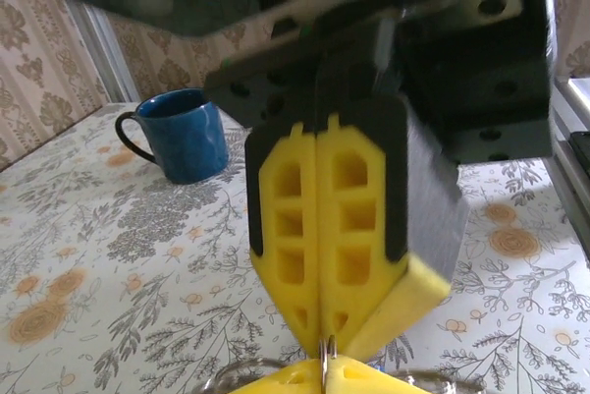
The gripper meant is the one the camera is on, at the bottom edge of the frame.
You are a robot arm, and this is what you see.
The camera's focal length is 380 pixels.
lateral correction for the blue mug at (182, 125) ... Left
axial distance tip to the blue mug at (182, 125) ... 34.2 centimeters
